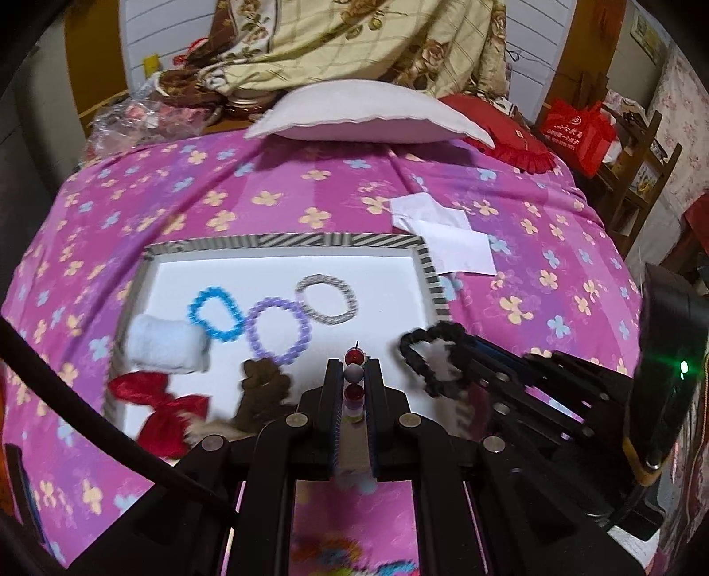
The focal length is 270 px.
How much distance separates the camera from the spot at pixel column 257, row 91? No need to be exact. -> 54 cm
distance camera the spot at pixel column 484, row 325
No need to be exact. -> 29 cm
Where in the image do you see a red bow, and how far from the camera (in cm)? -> column 161, row 406, 18 cm
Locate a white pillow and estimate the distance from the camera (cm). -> column 368, row 115, 35 cm
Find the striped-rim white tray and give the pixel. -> column 283, row 242
